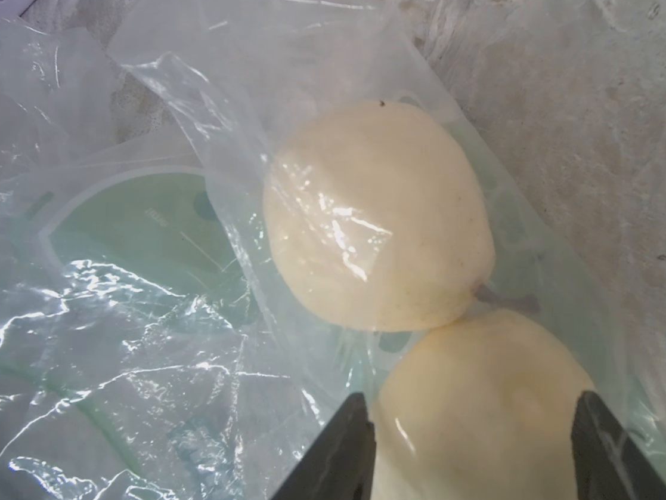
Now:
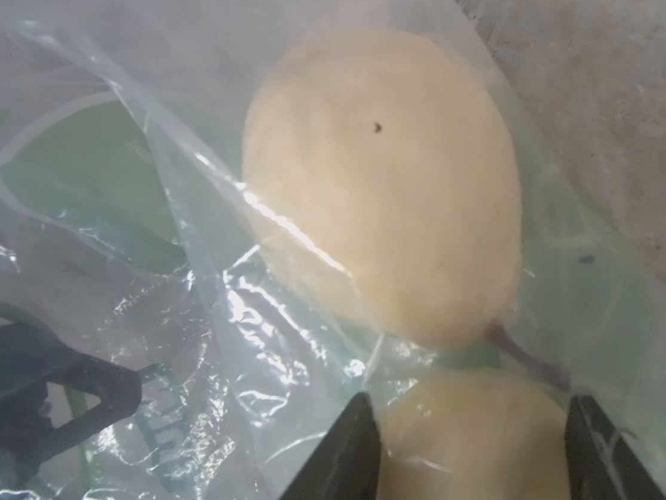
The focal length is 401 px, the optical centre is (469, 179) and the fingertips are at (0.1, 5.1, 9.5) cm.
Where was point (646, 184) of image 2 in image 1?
[587, 233]
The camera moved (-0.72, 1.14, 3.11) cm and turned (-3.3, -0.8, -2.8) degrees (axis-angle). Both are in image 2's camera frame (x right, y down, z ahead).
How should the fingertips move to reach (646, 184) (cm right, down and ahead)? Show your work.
Match in image 1: (587, 233)
Lens distortion: small
Without the rotation = (587, 233) rotated by (3.3, 0.8, 2.8) degrees = (590, 216)
Disparity in x = 590 - 646 = -56 px
Pixels from centre = 590 - 469 = 121 px
Depth = (focal length * move right - pixels from centre * move ahead) / disparity = (401 * (-0.72) - 121 * 3.11) / (-56) = (-288.72 - 376.31) / (-56) = -665.03 / (-56) = 11.9 cm
Right of the camera = (x - centre x) * depth / focal length = (646 - 469) * 11.9 / 401 = 5.3 cm
Down from the camera = (y - centre y) * depth / focal length = (184 - 179) * 11.9 / 401 = 0.1 cm
Offset = (right, down, depth) - fingertips = (5.3, 0.1, 11.9) - (0.1, 5.1, 9.5) = (5.2, -5.0, 2.4) cm
Is that point where the fingertips would close? no
